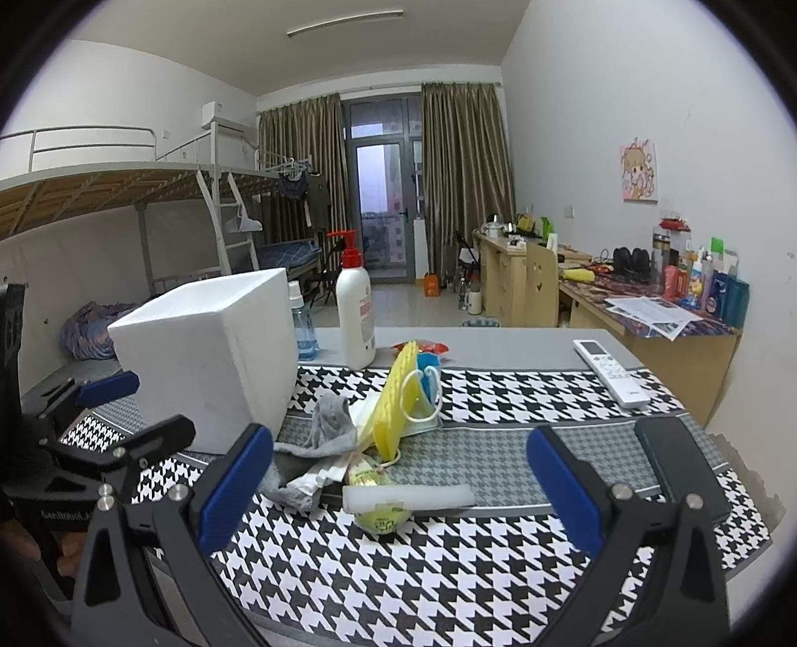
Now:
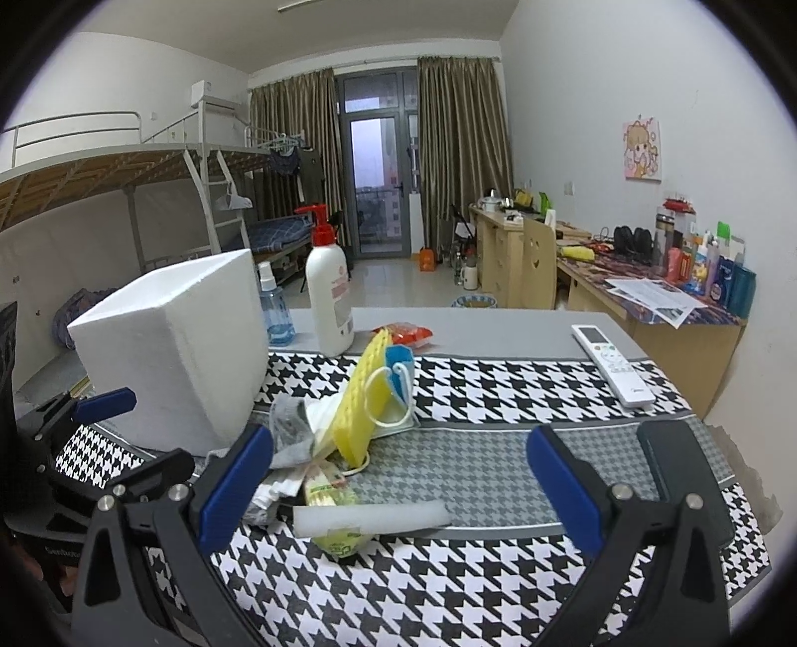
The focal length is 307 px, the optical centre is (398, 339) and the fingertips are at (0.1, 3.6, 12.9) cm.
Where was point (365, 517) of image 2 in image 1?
[406, 494]
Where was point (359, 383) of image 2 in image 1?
[395, 384]
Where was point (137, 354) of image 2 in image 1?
[190, 354]
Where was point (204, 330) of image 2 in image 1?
[253, 336]
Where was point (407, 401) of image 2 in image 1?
[433, 402]
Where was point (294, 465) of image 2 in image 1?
[340, 453]
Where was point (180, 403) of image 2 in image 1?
[226, 403]
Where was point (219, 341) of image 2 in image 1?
[264, 349]
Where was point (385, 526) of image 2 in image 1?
[422, 504]
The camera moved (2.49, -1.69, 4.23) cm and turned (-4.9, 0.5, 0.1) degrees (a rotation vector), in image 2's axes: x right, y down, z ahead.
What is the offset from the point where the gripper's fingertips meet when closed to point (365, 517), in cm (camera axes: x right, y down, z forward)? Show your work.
In image 1: (406, 494)
Lens distortion: too large to triangulate
Depth: about 16.4 cm
Right of the camera: about -2.1 cm
Down from the camera: about 10.9 cm
From the fingertips = (right, down, depth) - fingertips = (-2.1, 10.9, 16.4) - (0.1, 3.6, 12.9) = (-2.2, 7.3, 3.5) cm
Between the fingers? no
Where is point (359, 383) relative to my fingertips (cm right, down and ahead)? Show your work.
In image 1: (395, 384)
Lens distortion: small
Corrected for the turn = (395, 384) rotated by (4.9, -0.5, -0.1) degrees = (392, 357)
Shift in x = 392 - 359 = 33 px
Pixels from centre = 392 - 398 = -6 px
Depth = (focal length * move right - pixels from centre * move ahead) / shift = (307 * 2.49 - (-6) * 4.23) / 33 = (764.43 - (-25.38)) / 33 = 789.81 / 33 = 23.9 cm
Right of the camera = (x - centre x) * depth / focal length = (359 - 398) * 23.9 / 307 = -3.0 cm
Down from the camera = (y - centre y) * depth / focal length = (383 - 339) * 23.9 / 307 = 3.4 cm
From the fingertips = (right, down, depth) - fingertips = (-3.0, 3.4, 23.9) - (0.1, 3.6, 12.9) = (-3.1, -0.2, 11.0) cm
Between the fingers? no
